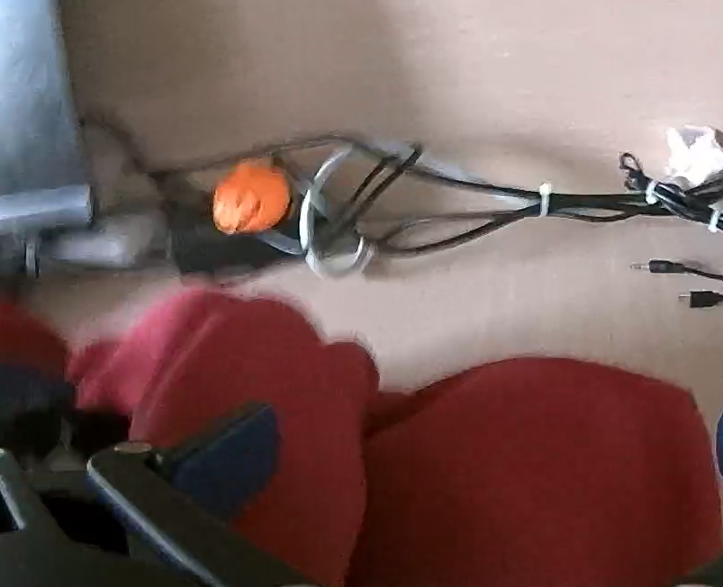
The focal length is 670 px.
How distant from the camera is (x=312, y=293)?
463 millimetres

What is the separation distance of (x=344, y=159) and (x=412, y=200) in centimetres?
7.8

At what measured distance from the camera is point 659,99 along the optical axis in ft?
1.368

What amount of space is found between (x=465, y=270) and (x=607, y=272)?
93 mm

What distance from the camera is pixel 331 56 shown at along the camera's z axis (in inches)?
18.56

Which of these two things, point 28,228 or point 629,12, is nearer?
point 629,12

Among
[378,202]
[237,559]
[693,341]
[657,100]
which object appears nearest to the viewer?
[237,559]

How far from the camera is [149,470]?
3.69 inches

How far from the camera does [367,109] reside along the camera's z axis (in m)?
0.486

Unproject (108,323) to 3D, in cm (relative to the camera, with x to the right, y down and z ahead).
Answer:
(-19.4, 2.4, 49.1)

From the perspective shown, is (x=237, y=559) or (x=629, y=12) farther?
(x=629, y=12)

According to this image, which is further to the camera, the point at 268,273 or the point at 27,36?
the point at 268,273

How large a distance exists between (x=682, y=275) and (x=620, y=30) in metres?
0.170

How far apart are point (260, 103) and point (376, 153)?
13.0 cm

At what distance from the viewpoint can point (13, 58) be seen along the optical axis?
402 millimetres

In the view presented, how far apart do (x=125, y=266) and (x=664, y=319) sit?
423 mm

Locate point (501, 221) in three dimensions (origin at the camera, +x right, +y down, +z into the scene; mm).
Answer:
(94, -49, 445)

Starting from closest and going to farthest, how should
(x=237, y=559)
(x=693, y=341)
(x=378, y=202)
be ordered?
(x=237, y=559), (x=693, y=341), (x=378, y=202)

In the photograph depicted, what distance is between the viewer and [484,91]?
1.487 feet

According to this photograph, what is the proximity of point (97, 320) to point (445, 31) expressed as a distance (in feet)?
1.099

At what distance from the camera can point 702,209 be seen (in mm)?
391

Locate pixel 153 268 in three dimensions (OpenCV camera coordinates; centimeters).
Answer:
(-17.5, -1.9, 54.9)

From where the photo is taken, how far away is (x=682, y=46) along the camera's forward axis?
0.392m
